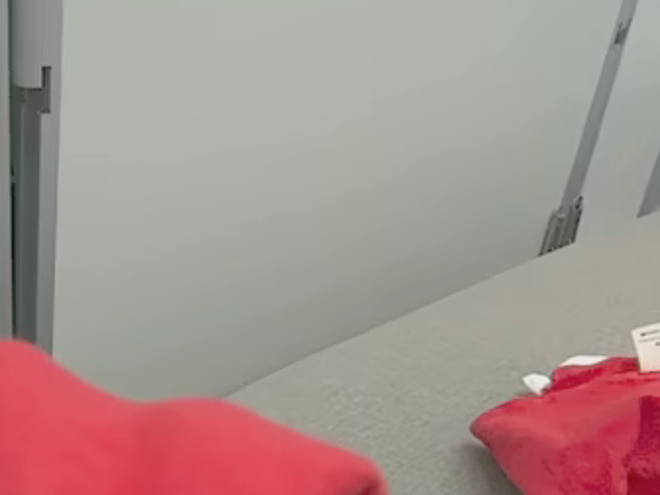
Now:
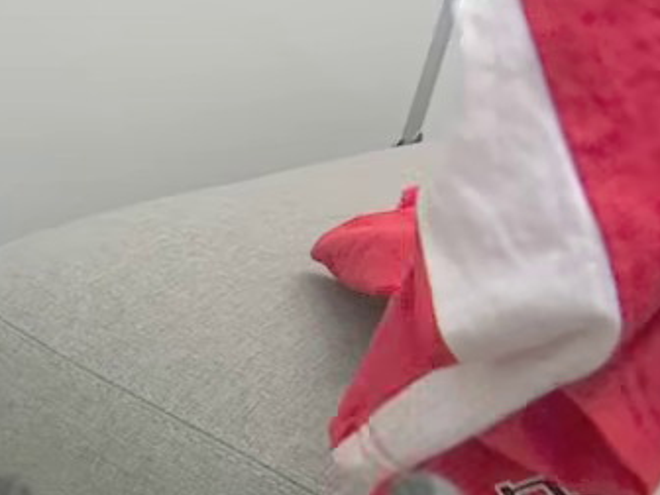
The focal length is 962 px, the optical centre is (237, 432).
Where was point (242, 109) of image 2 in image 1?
[401, 205]
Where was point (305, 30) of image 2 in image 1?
[459, 125]
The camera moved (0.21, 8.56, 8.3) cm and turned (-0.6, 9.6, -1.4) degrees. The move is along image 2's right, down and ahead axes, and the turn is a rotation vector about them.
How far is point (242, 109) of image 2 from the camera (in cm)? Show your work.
In image 1: (401, 205)
Lens distortion: small
Without the rotation = (401, 205) rotated by (0.6, -9.6, 1.4) degrees = (244, 200)
Parallax in y = 200 - 109 = 91 px
Pixels from centre = 200 - 432 = -232 px
Depth = (focal length × move down - pixels from centre × move ahead) / parallax = (962 × 8.56 - (-232) × 8.3) / 91 = (8234.72 - (-1925.6)) / 91 = 10160.32 / 91 = 111.7 cm
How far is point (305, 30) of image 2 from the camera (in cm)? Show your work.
In image 1: (459, 125)
Lens distortion: small
Without the rotation = (459, 125) rotated by (0.6, -9.6, 1.4) degrees = (302, 125)
Parallax in y = 125 - 30 = 95 px
Pixels from centre = 125 - 432 = -307 px
Depth = (focal length × move down - pixels from centre × move ahead) / parallax = (962 × 8.56 - (-307) × 8.3) / 95 = (8234.72 - (-2548.1)) / 95 = 10782.82 / 95 = 113.5 cm
